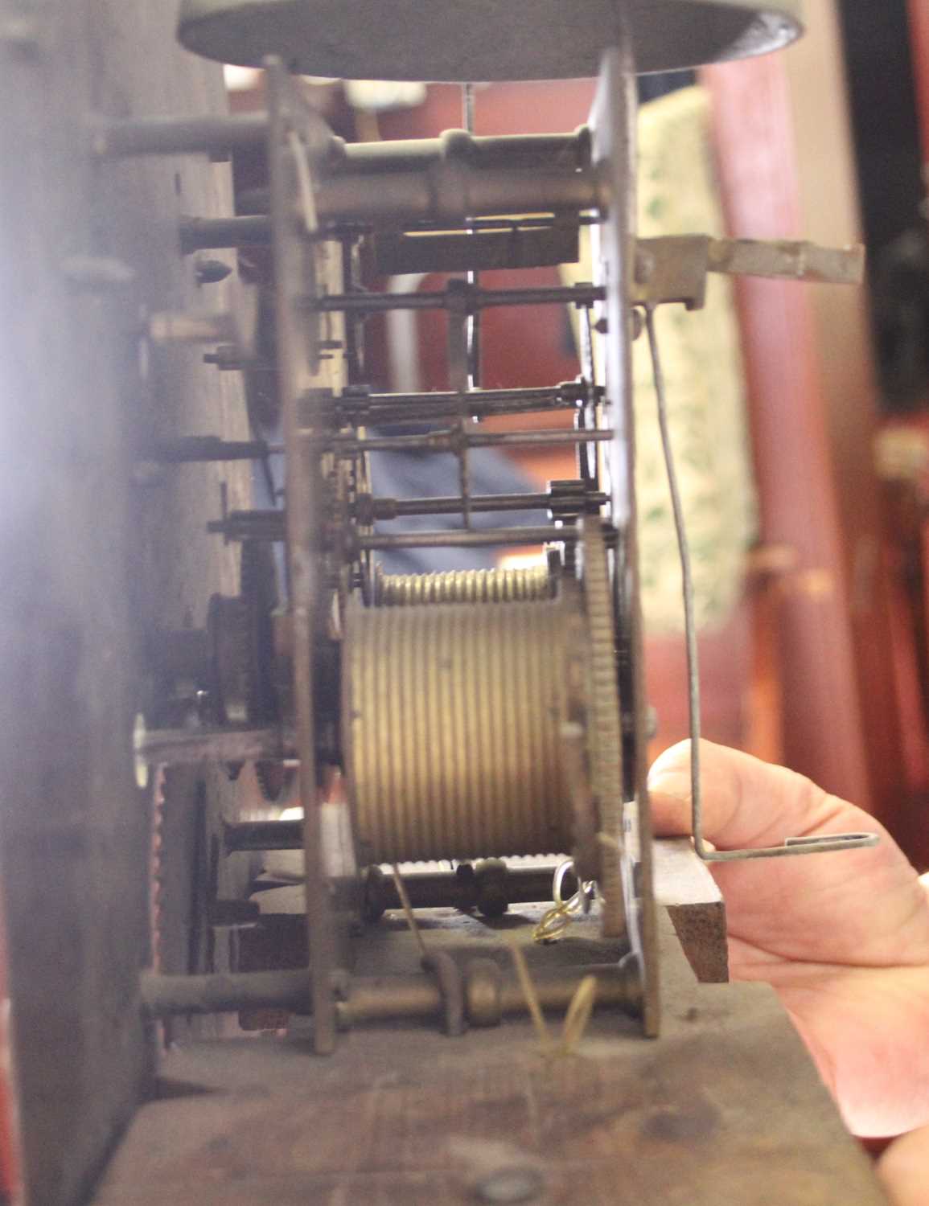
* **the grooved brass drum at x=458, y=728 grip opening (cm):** 4
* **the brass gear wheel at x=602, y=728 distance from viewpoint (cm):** 37
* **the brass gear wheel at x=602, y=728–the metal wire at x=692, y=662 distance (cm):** 4
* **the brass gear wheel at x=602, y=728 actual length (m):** 0.07
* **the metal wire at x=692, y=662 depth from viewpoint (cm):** 40
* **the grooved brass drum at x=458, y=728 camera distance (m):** 0.38
